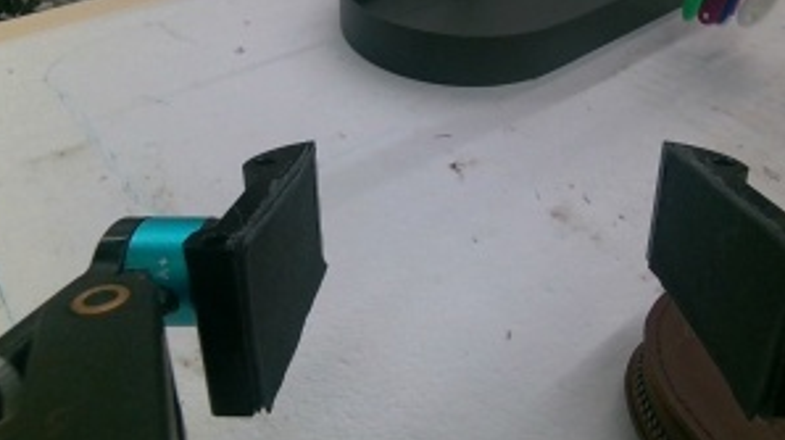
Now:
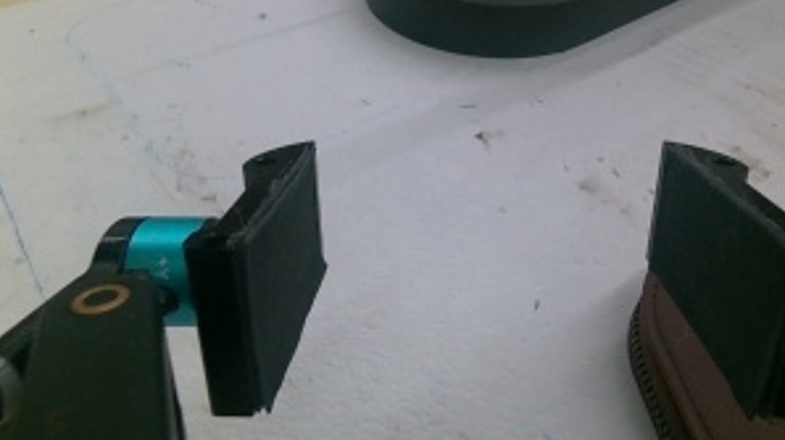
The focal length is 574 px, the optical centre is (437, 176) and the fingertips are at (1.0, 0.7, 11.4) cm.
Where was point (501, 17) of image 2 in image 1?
[474, 47]
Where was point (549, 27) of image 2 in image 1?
[522, 54]
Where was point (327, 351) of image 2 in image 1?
[303, 389]
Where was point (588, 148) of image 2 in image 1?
[560, 175]
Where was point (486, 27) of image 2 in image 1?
[459, 57]
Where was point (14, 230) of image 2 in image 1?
out of view
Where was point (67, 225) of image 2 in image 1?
[45, 268]
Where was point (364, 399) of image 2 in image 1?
[340, 436]
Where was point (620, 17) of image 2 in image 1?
[592, 41]
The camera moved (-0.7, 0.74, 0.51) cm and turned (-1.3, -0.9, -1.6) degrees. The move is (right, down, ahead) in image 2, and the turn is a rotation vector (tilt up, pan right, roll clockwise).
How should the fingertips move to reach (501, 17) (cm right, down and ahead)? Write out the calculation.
Match in image 1: (474, 47)
Lens distortion: small
Corrected for the turn = (474, 47) rotated by (1.3, 0.9, 1.6) degrees = (487, 34)
Shift in y = 34 - 17 = 17 px
Pixels from centre = 34 - 176 = -142 px
Depth = (focal length · move down - pixels from centre · move ahead) / shift = (574 · 0.74 - (-142) · 0.51) / 17 = (424.76 - (-72.42)) / 17 = 497.18 / 17 = 29.2 cm
Right of the camera = (x - centre x) · depth / focal length = (501 - 437) · 29.2 / 574 = 3.3 cm
Down from the camera = (y - centre y) · depth / focal length = (17 - 176) · 29.2 / 574 = -8.1 cm
From the fingertips = (right, down, depth) - fingertips = (3.3, -8.1, 29.2) - (1.0, 0.7, 11.4) = (2.3, -8.8, 17.8) cm
Is that point where the fingertips would close? no
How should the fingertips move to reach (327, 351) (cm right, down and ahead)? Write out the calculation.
Match in image 1: (303, 389)
Lens distortion: small
Corrected for the turn = (303, 389) rotated by (1.3, 0.9, 1.6) degrees = (308, 370)
Shift in x = 308 - 327 = -19 px
Pixels from centre = 308 - 437 = -129 px
Depth = (focal length · move right - pixels from centre · move ahead) / shift = (574 · (-0.7) - (-129) · 0.51) / (-19) = (-401.8 - (-65.79)) / (-19) = -336.01 / (-19) = 17.7 cm
Right of the camera = (x - centre x) · depth / focal length = (327 - 437) · 17.7 / 574 = -3.4 cm
Down from the camera = (y - centre y) · depth / focal length = (351 - 176) · 17.7 / 574 = 5.4 cm
From the fingertips = (right, down, depth) - fingertips = (-3.4, 5.4, 17.7) - (1.0, 0.7, 11.4) = (-4.4, 4.7, 6.3) cm
Is that point where the fingertips would close? no
